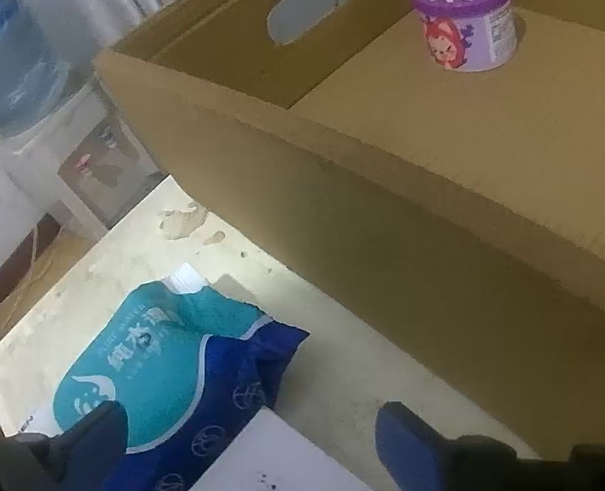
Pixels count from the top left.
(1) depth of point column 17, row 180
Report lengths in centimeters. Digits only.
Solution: 122.8
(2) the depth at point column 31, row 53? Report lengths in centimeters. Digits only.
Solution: 97.9
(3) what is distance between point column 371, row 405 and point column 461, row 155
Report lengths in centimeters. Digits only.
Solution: 15.6
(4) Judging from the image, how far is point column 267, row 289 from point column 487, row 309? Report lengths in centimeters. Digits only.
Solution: 16.3
